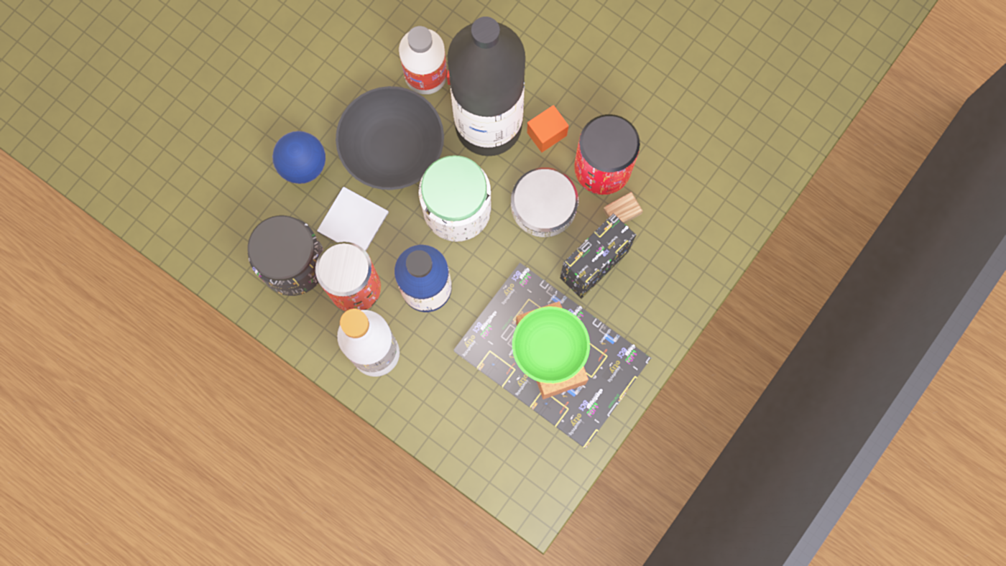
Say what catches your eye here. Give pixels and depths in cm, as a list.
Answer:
- box (597,256): 148.5 cm
- jar (284,254): 148.3 cm

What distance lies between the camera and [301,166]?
5.067 ft

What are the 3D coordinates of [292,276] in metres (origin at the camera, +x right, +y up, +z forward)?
(-0.251, 0.008, 1.479)

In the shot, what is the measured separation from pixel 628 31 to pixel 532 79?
0.144 meters

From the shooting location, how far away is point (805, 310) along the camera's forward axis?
7.683 feet

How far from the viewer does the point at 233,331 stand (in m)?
2.333

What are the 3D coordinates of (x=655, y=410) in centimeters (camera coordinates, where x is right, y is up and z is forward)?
(28.4, -23.8, 230.5)

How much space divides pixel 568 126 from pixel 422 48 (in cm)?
22.8

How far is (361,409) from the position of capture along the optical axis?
5.066 feet

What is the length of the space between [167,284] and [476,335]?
1004mm

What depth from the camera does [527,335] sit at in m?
1.486

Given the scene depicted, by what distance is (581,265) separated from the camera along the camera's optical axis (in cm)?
148.2

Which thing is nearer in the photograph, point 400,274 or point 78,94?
point 400,274

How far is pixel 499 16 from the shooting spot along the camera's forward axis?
164.7 centimetres

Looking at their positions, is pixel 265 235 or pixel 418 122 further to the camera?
pixel 418 122

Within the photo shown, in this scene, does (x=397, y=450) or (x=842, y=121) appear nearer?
(x=842, y=121)

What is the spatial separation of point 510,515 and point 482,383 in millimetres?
166

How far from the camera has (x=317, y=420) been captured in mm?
2300
